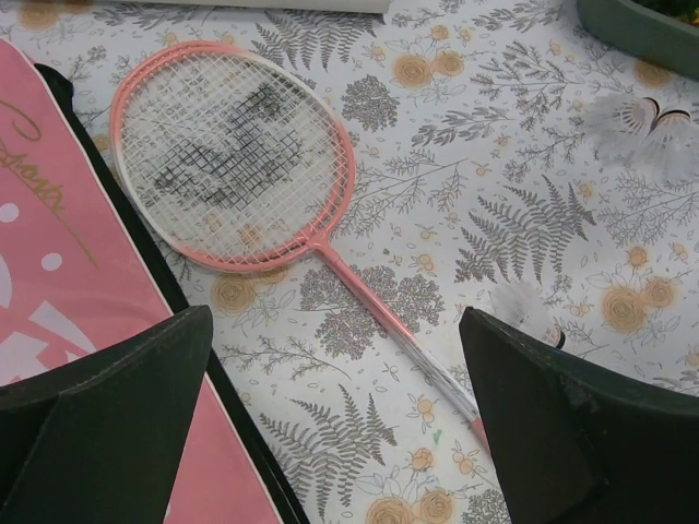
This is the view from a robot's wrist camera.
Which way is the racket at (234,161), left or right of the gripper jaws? Left.
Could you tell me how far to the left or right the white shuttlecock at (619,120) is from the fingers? Right: 29.0 cm.
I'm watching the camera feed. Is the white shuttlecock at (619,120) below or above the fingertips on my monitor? Above.
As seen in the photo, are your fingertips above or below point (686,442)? Above.
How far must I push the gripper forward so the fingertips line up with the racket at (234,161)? 25.8 cm.
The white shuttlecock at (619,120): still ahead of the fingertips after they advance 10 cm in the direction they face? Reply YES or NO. YES.
